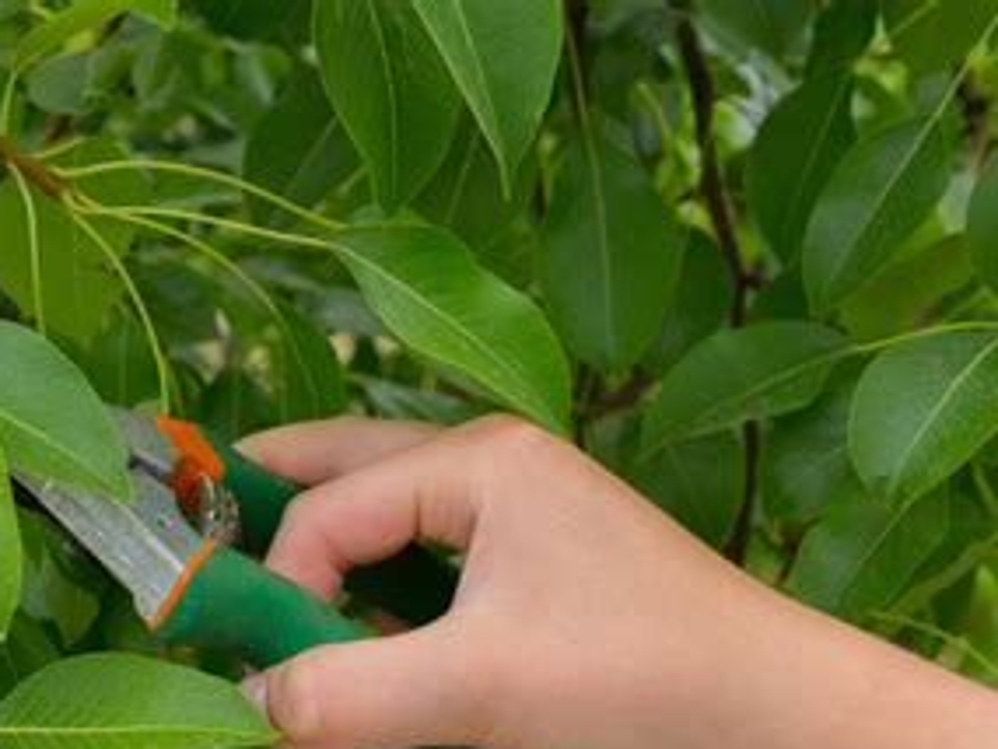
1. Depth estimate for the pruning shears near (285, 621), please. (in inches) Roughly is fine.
About 30 in from the camera.
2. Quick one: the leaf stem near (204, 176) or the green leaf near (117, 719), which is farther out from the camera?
The leaf stem.
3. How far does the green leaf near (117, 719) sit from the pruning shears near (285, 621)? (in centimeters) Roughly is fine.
Roughly 5 cm in a straight line.
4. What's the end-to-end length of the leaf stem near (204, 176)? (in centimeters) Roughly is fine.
Around 7 cm, longest side.
